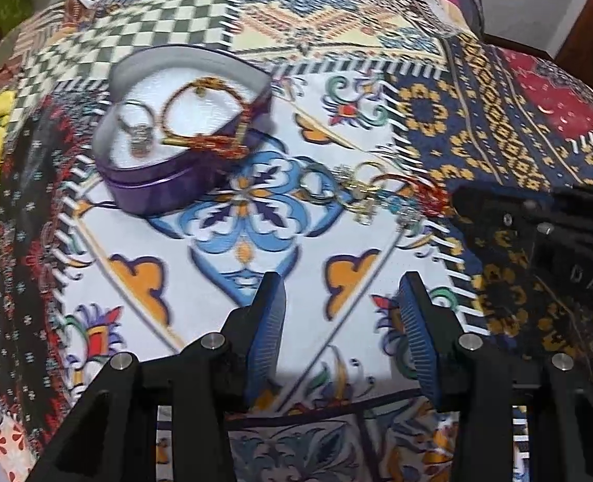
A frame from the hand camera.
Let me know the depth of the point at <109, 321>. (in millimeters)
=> About 118 mm.
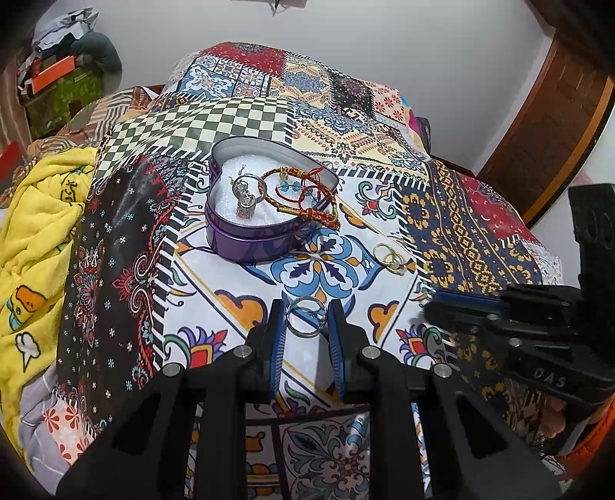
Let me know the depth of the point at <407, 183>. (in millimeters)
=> About 242 mm.
